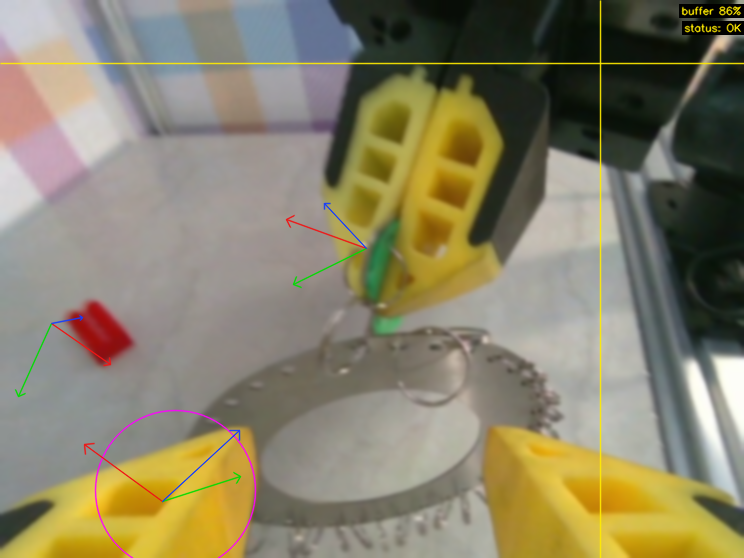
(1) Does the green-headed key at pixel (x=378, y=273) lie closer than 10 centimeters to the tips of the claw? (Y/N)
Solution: Y.
